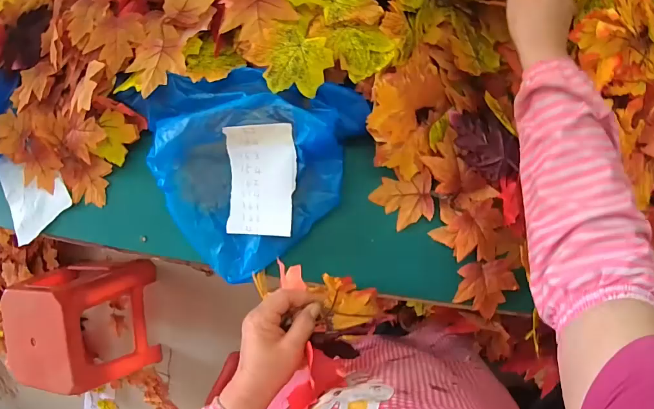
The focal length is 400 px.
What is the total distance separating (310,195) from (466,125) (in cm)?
21.3

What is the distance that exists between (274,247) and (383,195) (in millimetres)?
158

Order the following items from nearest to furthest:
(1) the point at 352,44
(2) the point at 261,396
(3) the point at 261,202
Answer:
(2) the point at 261,396, (1) the point at 352,44, (3) the point at 261,202

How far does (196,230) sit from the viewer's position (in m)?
0.52

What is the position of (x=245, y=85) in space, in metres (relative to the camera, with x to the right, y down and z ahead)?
(-0.103, -0.149, 0.474)

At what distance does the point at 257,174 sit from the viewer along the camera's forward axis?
0.49 meters

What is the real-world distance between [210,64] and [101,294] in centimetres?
76.8

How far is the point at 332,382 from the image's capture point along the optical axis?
36.6cm

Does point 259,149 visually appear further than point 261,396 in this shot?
Yes

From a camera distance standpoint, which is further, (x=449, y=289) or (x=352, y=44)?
(x=449, y=289)

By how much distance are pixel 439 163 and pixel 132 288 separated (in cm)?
98.8

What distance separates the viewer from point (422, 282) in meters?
0.51

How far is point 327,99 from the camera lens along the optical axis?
18.57 inches

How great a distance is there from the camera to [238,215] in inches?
19.76

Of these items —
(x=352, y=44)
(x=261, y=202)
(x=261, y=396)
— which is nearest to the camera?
(x=261, y=396)

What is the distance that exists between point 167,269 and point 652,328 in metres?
1.34

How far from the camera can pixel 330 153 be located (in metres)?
0.48

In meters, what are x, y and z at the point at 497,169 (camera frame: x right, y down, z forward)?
(0.203, -0.046, 0.449)

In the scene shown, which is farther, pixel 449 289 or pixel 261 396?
pixel 449 289

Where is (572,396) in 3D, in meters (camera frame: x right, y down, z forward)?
(0.171, 0.132, 0.216)

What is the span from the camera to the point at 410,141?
1.590 feet

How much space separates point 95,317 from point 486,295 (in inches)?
54.83

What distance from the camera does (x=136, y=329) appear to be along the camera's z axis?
3.638 feet
